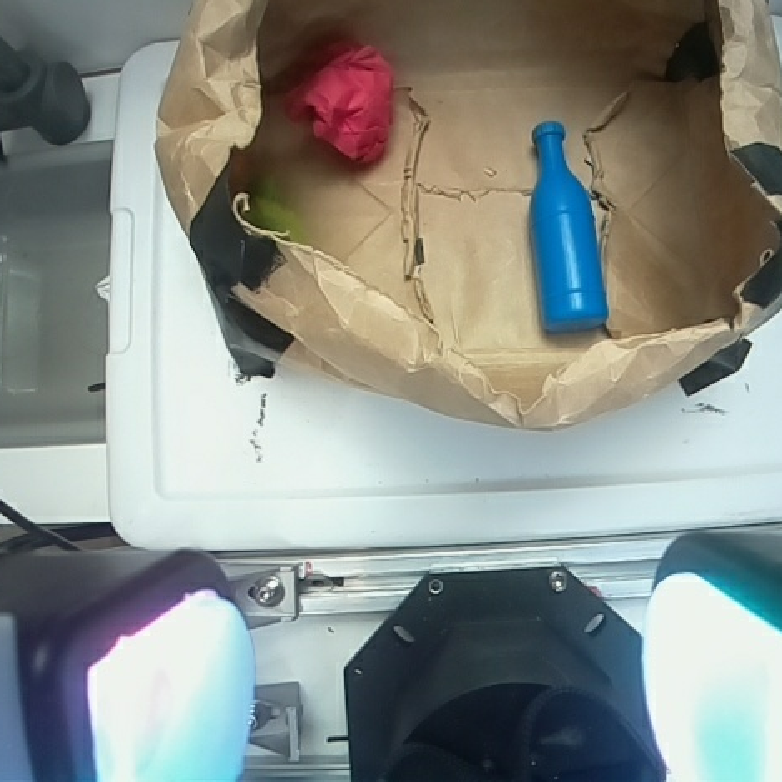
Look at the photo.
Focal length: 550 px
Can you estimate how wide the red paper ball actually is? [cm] 4.8 cm
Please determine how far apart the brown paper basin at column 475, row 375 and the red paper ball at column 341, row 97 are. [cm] 17.5 cm
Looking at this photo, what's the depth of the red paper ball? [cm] 25.9 cm
